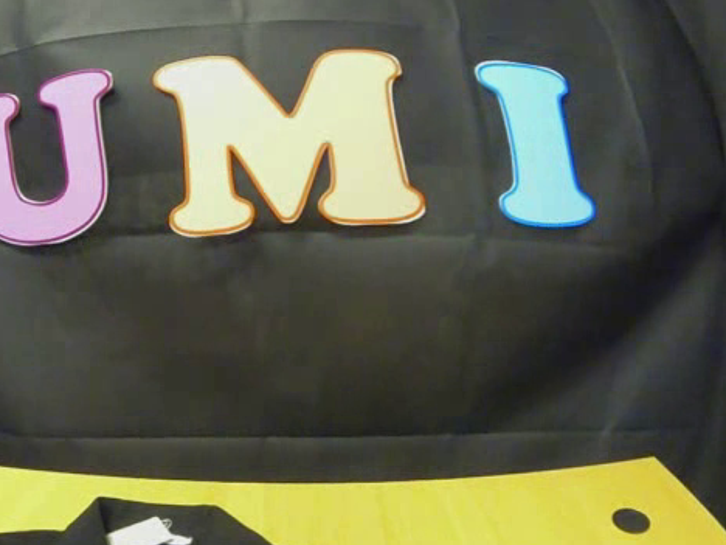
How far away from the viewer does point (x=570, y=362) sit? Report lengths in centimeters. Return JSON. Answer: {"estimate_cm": 81}
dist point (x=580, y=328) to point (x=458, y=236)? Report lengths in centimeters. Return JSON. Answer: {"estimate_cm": 27}
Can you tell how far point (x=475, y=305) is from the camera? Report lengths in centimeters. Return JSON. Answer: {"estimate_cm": 77}
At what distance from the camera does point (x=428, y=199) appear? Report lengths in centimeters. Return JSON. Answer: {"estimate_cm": 74}
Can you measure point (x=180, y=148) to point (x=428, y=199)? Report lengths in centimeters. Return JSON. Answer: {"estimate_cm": 36}
